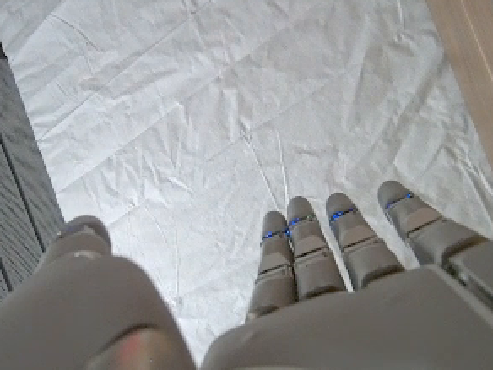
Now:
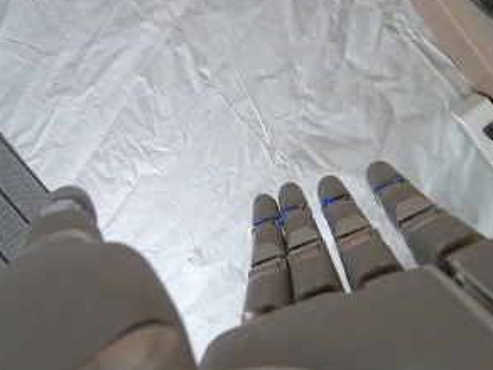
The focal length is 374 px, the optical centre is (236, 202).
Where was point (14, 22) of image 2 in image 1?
[74, 6]
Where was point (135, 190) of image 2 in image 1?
[136, 212]
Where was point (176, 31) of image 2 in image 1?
[229, 73]
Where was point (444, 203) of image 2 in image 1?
hidden
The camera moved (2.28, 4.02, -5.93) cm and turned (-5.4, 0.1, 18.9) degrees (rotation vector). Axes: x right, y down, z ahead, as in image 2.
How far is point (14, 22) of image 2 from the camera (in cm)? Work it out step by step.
Same point in image 1: (74, 6)
Lens distortion: small, but non-square pixels can throw off triangulation
Estimated depth ≈ 83.1 cm
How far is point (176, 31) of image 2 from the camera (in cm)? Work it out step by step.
Same point in image 1: (229, 73)
Lens distortion: small, but non-square pixels can throw off triangulation
Estimated depth ≈ 72.9 cm
